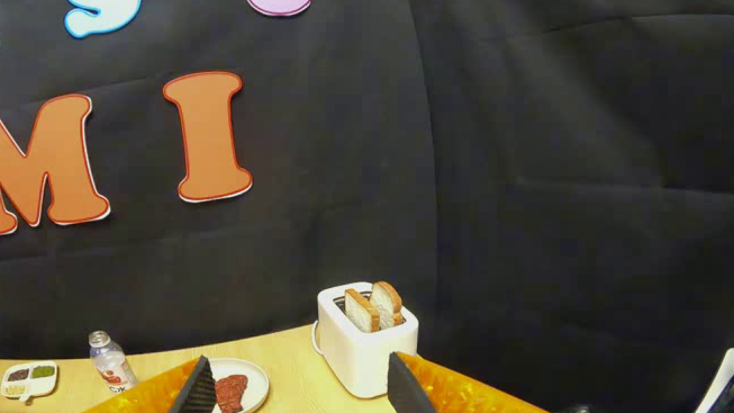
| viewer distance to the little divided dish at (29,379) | 42.5 cm |
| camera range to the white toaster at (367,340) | 49.3 cm |
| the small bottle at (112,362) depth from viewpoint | 45.1 cm |
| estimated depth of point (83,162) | 56.4 cm |
